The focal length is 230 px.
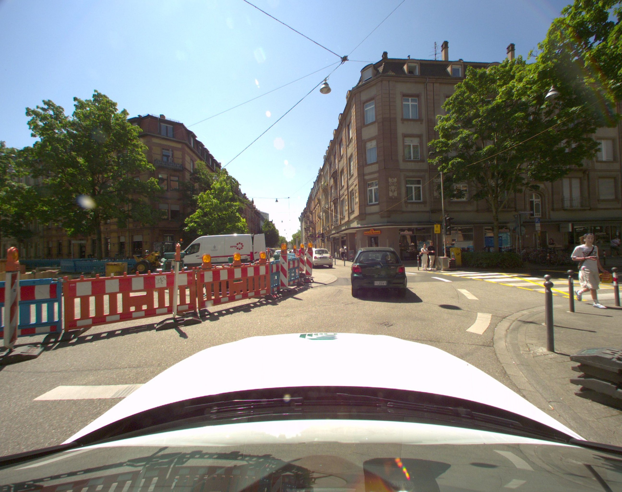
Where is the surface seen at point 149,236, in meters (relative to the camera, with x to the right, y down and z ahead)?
(-20.64, -1.06, 28.98)

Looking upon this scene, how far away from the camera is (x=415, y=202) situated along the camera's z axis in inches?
770

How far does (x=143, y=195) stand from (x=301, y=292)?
31.1 m

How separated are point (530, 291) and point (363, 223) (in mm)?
14206

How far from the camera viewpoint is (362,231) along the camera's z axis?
68.8 ft

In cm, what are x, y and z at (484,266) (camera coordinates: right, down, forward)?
(1050, 136, 1447)

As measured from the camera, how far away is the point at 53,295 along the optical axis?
14.0 ft

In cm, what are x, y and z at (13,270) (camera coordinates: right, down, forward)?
(-1754, 149, 1351)

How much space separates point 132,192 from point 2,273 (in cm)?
1667

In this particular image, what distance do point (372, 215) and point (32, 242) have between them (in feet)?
174

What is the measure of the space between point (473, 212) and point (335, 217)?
18.9 metres

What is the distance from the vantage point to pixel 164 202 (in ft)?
85.8

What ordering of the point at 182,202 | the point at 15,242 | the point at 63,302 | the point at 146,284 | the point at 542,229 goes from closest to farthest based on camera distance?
the point at 146,284 → the point at 63,302 → the point at 542,229 → the point at 182,202 → the point at 15,242

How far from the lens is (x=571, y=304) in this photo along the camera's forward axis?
588 centimetres

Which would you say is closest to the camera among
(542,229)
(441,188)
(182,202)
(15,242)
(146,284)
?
(146,284)

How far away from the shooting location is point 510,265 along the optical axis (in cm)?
1400

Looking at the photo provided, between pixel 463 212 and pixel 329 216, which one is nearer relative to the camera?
pixel 463 212

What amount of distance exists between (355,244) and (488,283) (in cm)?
1612

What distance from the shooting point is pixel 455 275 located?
1130 centimetres

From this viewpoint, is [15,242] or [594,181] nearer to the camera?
[594,181]

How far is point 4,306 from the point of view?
22.7 feet

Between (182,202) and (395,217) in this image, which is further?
(182,202)

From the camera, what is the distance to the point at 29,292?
4.40m
